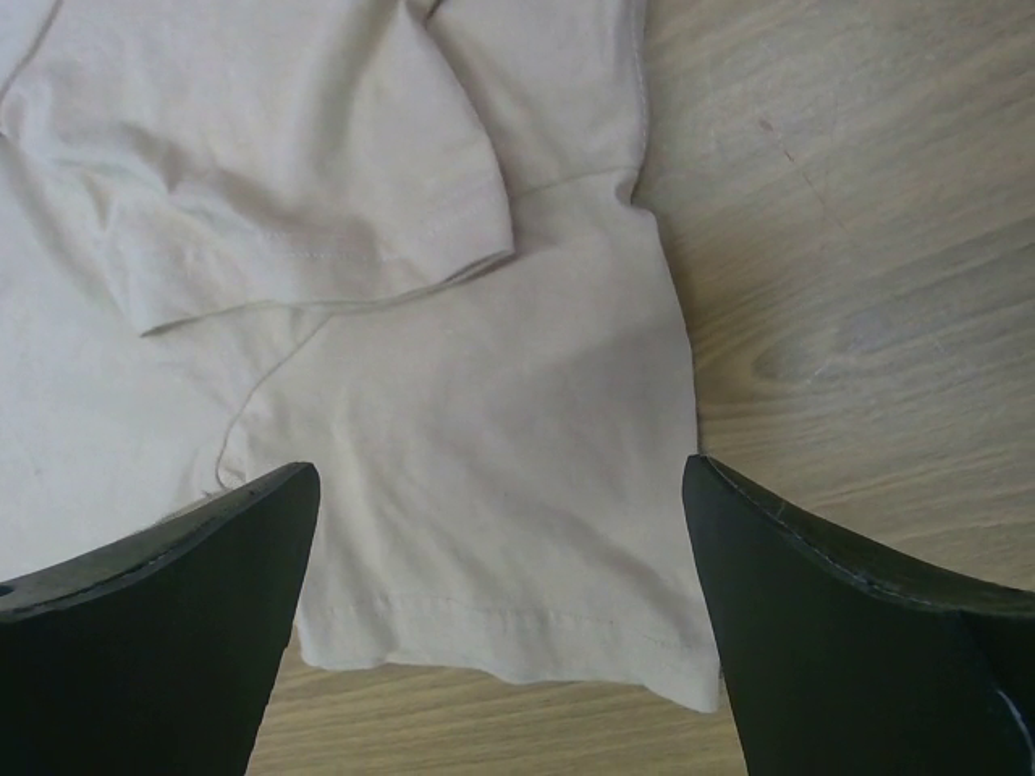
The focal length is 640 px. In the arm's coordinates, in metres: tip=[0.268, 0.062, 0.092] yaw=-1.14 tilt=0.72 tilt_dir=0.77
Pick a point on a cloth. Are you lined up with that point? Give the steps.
Cloth: at (490, 408)
Spot straight below the gripper: (565, 408)
Offset right in the image ~ -0.027 m
Offset up in the image ~ -0.001 m
Image right, in the arm's axes = (cos(yaw), sin(yaw)) = (cos(-1.14), sin(-1.14)) = (0.418, -0.909)
Image up, in the arm's axes = (-sin(yaw), cos(yaw)) = (0.909, 0.418)
Move = offset right * image right + offset up * image up = -0.027 * (0.418, -0.909) + (-0.001) * (0.909, 0.418) = (-0.012, 0.024) m
New position = tip + move = (0.268, 0.062) + (-0.012, 0.024) = (0.256, 0.086) m
Length of the move = sqrt((-0.012)**2 + 0.024**2) = 0.027 m
Lined up (within 0.02 m)? 0.027 >= 0.02, so no
